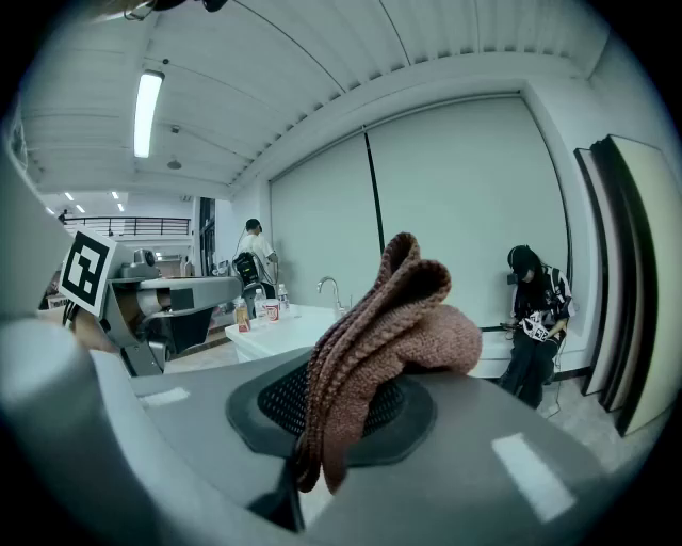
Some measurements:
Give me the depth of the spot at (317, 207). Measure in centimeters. 188.4 centimeters
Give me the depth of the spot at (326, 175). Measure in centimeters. 177.7 centimeters
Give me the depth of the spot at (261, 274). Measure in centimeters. 177.9 centimeters
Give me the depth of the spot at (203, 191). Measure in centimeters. 233.9 centimeters
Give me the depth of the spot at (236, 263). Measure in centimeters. 162.6 centimeters
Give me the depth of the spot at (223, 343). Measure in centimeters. 219.9 centimeters
